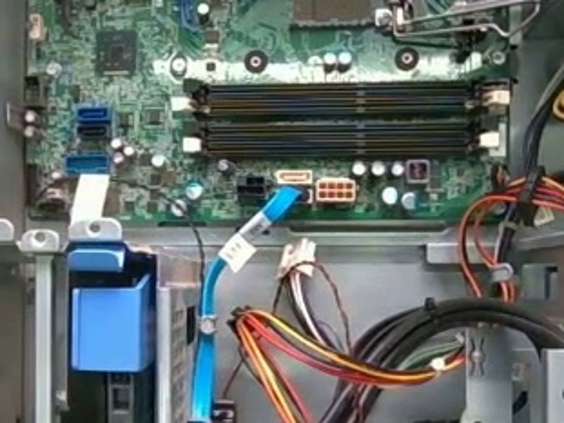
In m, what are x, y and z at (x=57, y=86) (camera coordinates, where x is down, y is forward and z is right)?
(-0.065, 0.369, -0.117)

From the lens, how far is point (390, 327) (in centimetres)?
32.6

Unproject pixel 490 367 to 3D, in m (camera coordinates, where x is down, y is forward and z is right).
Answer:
(0.067, 0.312, 0.089)

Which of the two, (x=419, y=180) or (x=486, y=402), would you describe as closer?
(x=486, y=402)

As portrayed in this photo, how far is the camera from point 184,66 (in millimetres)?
367

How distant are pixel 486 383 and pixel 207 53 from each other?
0.681 ft

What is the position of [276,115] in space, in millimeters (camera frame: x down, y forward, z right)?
(-47, 360, -3)

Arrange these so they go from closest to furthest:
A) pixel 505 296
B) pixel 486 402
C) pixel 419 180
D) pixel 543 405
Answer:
1. pixel 543 405
2. pixel 486 402
3. pixel 505 296
4. pixel 419 180

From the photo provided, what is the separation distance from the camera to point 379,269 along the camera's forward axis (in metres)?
0.37

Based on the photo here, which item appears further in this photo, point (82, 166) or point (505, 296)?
point (82, 166)

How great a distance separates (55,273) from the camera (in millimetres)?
228

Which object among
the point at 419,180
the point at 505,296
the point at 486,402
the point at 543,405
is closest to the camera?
the point at 543,405

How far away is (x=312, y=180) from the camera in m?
0.36

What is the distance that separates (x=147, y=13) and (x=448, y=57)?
153 millimetres

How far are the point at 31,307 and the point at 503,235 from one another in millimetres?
242

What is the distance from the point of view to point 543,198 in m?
0.32

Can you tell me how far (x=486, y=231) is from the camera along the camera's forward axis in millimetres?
361

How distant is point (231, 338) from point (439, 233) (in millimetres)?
118

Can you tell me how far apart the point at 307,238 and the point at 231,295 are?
4.8cm

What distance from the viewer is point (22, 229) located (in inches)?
14.51

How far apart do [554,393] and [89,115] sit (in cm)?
25.2

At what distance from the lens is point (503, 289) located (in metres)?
0.34
